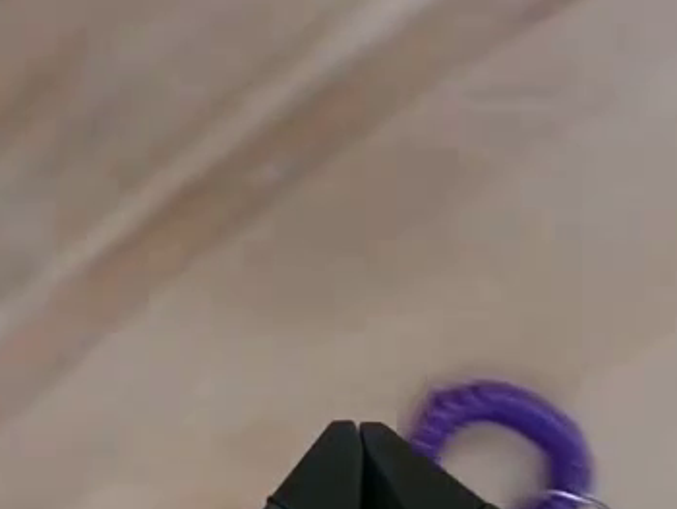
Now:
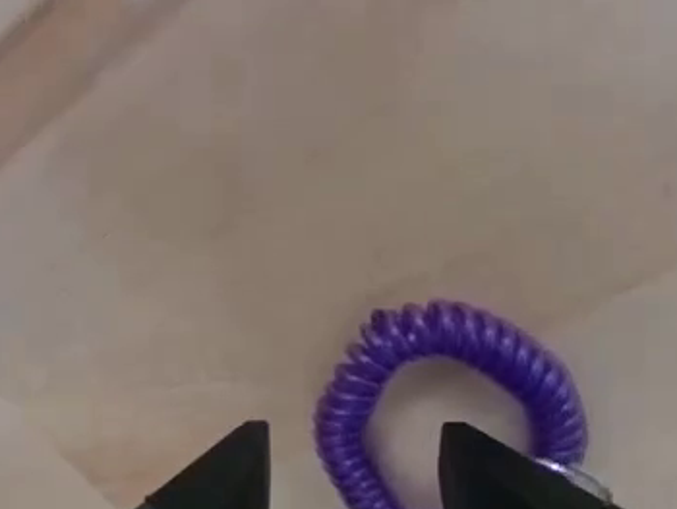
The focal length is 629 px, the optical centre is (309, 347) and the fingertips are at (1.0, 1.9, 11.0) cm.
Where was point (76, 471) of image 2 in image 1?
out of view
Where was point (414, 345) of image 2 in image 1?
[469, 417]
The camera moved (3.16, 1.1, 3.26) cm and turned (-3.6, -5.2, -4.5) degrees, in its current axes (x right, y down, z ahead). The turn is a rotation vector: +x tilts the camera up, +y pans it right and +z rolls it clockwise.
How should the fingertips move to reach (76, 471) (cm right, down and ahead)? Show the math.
Same point in image 1: out of view, so can't triangulate
Depth by eye ≈ 14.3 cm
Right of the camera = (x − centre x) × depth ÷ focal length = (76 − 309) × 14.3 ÷ 629 = -5.3 cm
Down from the camera = (y − centre y) × depth ÷ focal length = (471 − 347) × 14.3 ÷ 629 = 2.8 cm
Offset = (right, down, depth) − fingertips = (-5.3, 2.8, 14.3) − (1.0, 1.9, 11.0) = (-6.3, 0.9, 3.3) cm
Would the fingertips close on that exact spot? no
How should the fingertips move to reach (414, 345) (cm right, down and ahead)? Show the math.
Same point in image 1: (469, 417)
Lens distortion: small
Corrected for the turn = (469, 417) rotated by (3.6, 5.2, 4.5) degrees = (526, 393)
Parallax in x = 526 − 414 = 112 px
Pixels from centre = 526 − 309 = 217 px
Depth = (focal length × move right − pixels from centre × move ahead) ÷ parallax = (629 × 3.16 − 217 × 3.26) ÷ 112 = (1987.64 − 707.42) ÷ 112 = 1280.22 ÷ 112 = 11.4 cm
Right of the camera = (x − centre x) × depth ÷ focal length = (414 − 309) × 11.4 ÷ 629 = 1.9 cm
Down from the camera = (y − centre y) × depth ÷ focal length = (345 − 347) × 11.4 ÷ 629 = 0.0 cm
Offset = (right, down, depth) − fingertips = (1.9, 0.0, 11.4) − (1.0, 1.9, 11.0) = (0.9, -1.9, 0.4) cm
Would the fingertips close on that exact spot? maybe
